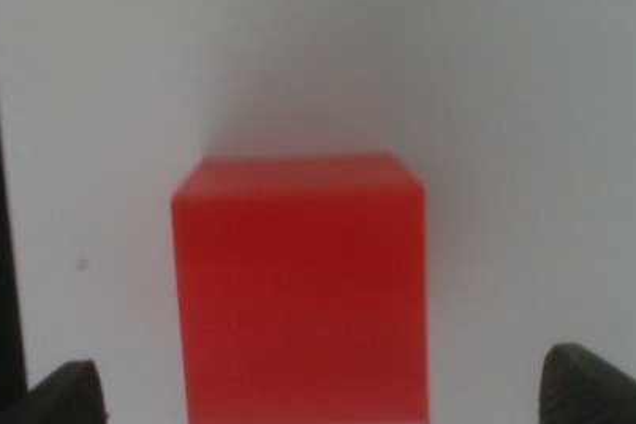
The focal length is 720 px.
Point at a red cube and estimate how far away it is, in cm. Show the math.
Location: (301, 295)
Edge pixels: (177, 301), (425, 289)
Size in the image = sqrt((425 - 177)**2 + (301 - 289)**2) = 248 px
Physical size ~ 4.9 cm
Distance = focal length * physical size / size in the image = 720 * 4.9 / 248 = 14.2 cm
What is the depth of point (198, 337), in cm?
14.2
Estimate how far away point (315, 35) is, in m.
0.183
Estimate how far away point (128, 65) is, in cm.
18.4
